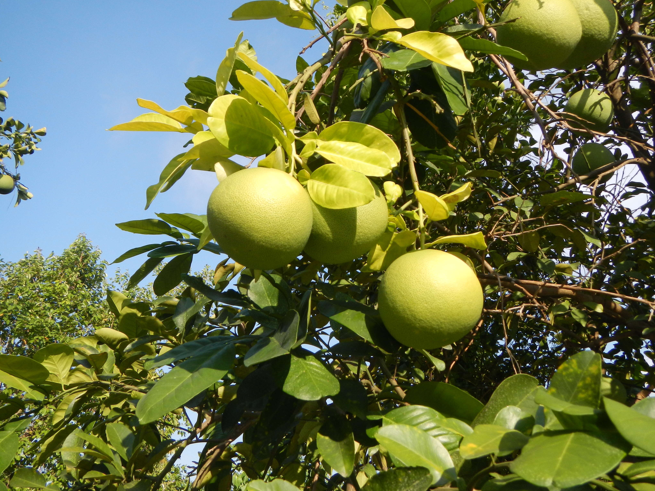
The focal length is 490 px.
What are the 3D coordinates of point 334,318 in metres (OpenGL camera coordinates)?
(0.01, -0.13, -0.86)

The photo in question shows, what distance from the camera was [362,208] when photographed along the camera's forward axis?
84 cm

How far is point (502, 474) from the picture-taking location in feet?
2.21

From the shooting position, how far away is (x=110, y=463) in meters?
1.30

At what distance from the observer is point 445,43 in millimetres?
843

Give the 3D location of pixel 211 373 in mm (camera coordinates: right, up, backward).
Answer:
(-185, -204, -773)

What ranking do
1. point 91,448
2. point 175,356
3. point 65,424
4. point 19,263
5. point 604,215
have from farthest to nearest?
point 19,263 > point 604,215 > point 91,448 > point 65,424 > point 175,356

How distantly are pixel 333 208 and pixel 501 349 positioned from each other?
70.6 inches

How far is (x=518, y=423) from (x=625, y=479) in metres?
0.12

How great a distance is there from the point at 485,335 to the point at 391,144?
159cm

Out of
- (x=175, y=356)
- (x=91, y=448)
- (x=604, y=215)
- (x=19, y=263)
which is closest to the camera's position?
(x=175, y=356)

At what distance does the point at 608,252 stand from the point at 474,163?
699mm

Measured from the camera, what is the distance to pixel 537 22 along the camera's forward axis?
1.19 m

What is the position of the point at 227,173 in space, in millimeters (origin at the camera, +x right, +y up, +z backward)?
(-172, 124, -838)

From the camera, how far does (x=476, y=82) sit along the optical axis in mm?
1512

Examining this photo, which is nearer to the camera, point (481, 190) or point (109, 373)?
point (109, 373)

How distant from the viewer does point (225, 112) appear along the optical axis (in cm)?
75

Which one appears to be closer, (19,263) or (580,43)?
(580,43)

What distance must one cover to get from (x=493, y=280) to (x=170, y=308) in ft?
3.36

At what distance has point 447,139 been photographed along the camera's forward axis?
1.19m

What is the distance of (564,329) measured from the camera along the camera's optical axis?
1633 mm

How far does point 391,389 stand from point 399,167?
55 cm
